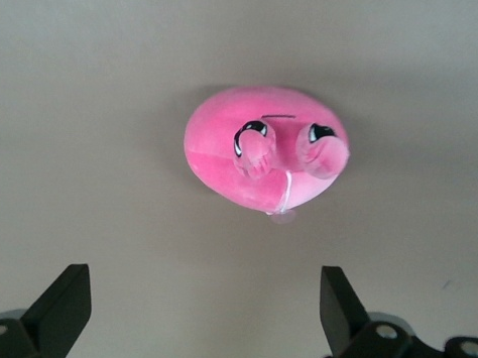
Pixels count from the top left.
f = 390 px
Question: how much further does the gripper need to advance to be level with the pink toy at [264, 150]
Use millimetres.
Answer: Roughly 188 mm.

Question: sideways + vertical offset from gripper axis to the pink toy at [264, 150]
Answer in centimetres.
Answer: Right by 4.1 cm and up by 3.8 cm.

